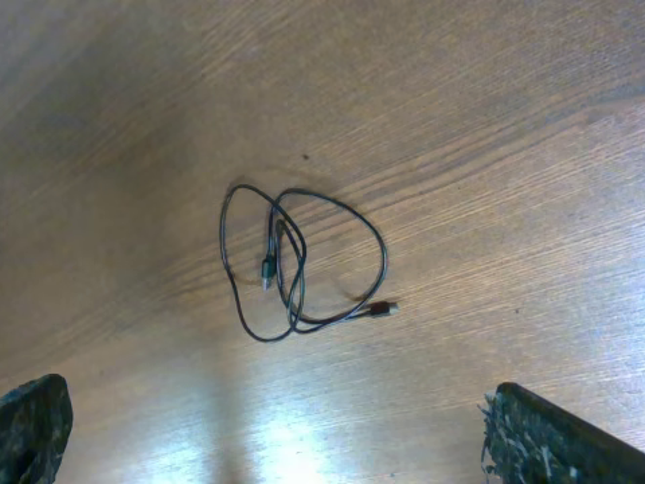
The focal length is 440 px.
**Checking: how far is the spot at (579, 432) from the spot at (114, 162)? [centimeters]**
Straight line: 45.4 centimeters.

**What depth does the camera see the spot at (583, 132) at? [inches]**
Approximately 12.0 inches.

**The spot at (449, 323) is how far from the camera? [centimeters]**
It's 36.4 centimeters away.

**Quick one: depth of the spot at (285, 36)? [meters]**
The camera is 0.349 meters from the spot at (285, 36).

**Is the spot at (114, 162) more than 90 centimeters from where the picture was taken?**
nope

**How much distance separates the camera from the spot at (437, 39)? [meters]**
It's roughly 0.317 meters from the lens.

